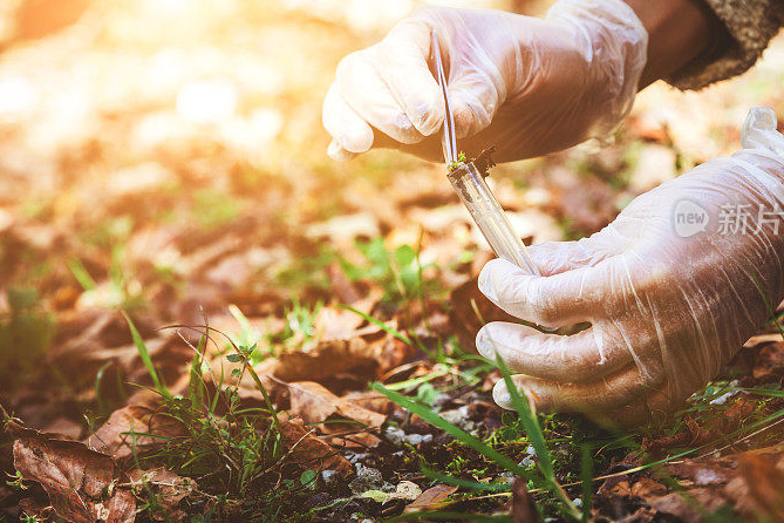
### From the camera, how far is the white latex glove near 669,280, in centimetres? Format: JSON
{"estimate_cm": 25.6}

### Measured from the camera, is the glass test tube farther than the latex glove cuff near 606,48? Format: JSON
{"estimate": false}

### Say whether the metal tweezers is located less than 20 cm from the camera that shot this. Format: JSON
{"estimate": false}

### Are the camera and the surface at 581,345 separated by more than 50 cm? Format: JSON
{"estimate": false}

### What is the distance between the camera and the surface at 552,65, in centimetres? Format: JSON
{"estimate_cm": 35.2}

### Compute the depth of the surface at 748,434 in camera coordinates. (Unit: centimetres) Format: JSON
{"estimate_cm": 24.4}

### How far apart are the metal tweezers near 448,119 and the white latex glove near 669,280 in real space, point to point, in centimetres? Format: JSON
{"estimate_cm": 11.2}

